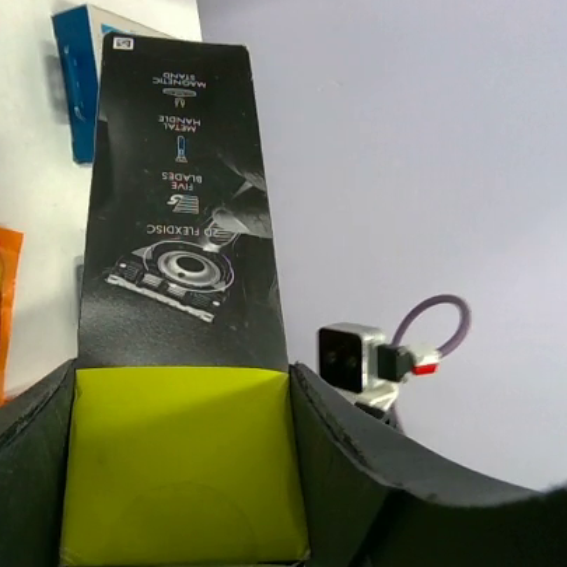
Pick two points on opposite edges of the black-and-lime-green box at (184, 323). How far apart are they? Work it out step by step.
True size: about 5.3 cm
Endpoints: (81, 315), (283, 332)
Size in the image = sqrt((283 - 81)^2 + (332 - 315)^2) = 203 px
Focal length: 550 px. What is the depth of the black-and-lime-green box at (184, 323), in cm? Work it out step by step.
Depth = focal length * true size / size in the image = 550 * 5.3 / 203 = 14.4 cm
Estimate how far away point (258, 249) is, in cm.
16.1
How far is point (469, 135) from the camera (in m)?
0.624
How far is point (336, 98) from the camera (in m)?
0.671
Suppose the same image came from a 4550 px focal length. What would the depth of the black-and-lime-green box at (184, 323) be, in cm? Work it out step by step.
Depth = focal length * true size / size in the image = 4550 * 5.3 / 203 = 118.8 cm
